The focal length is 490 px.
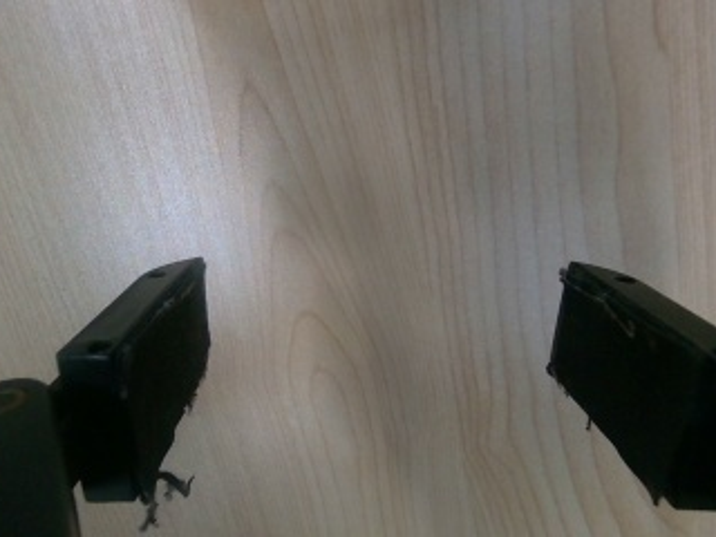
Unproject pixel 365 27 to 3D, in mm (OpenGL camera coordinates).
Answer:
(2, 73, -147)

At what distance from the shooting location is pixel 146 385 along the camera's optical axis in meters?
0.072

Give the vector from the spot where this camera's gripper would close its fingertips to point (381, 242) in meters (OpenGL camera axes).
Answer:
(0.005, 0.015, -0.051)

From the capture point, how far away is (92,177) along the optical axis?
0.494 feet

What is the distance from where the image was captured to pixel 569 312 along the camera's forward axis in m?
0.098

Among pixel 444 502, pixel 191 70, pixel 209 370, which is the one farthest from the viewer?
pixel 444 502

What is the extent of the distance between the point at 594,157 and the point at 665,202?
0.100 ft

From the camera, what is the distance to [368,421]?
180 millimetres

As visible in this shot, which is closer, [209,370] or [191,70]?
[191,70]

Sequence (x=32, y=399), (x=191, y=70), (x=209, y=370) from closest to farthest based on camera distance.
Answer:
(x=32, y=399)
(x=191, y=70)
(x=209, y=370)

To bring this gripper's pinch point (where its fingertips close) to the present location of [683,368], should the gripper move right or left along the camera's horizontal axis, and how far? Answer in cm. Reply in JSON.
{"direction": "right", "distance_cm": 4.3}

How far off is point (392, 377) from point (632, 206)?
0.329 feet

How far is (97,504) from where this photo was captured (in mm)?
179

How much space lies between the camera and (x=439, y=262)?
0.167 meters

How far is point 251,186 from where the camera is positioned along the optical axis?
0.156 metres

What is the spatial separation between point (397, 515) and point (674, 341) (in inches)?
5.92

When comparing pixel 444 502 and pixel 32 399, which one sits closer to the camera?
pixel 32 399

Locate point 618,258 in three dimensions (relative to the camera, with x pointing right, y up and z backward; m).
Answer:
(0.090, 0.003, -0.172)

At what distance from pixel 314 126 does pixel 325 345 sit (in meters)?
0.074

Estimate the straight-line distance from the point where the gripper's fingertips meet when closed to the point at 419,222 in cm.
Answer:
5.8

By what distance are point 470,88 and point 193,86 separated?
0.283 ft

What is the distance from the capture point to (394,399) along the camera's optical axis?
0.179m

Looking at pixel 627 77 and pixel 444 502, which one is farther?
pixel 444 502

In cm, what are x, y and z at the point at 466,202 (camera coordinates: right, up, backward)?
(3.6, 2.2, -16.3)

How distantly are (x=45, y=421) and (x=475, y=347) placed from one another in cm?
14.3

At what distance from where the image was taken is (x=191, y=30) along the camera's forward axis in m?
0.143

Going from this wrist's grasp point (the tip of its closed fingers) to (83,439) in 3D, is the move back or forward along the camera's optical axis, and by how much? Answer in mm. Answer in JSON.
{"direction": "back", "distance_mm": 46}
